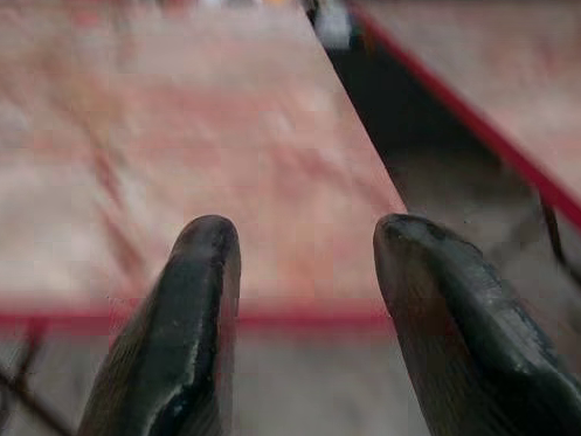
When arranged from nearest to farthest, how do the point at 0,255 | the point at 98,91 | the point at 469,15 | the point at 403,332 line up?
the point at 403,332 → the point at 0,255 → the point at 98,91 → the point at 469,15

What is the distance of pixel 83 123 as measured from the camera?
333 mm

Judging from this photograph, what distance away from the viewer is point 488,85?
0.439m

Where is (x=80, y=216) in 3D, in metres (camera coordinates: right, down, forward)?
(-0.107, 0.000, 0.235)

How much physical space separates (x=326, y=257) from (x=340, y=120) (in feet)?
0.539

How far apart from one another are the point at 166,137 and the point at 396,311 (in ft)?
0.834

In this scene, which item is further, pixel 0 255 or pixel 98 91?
pixel 98 91

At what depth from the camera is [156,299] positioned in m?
0.066

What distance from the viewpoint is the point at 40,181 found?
26.0cm

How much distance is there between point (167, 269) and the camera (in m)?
0.073

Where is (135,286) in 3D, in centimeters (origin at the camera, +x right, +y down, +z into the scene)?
(-6.6, 2.9, 19.7)

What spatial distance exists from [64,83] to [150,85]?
0.254 feet

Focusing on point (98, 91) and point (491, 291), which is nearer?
point (491, 291)

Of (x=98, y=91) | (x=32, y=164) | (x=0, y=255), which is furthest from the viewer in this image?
(x=98, y=91)

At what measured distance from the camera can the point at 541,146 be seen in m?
0.334

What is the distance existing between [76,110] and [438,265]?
347 millimetres

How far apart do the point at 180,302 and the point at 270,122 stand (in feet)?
0.963

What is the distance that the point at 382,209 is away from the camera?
255mm

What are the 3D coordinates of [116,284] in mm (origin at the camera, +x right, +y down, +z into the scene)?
(-74, 28, 197)

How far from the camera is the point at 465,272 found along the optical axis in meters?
0.071

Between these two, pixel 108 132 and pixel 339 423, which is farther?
pixel 339 423

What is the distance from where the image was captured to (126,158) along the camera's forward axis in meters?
0.288

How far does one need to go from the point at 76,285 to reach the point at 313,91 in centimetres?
27.6
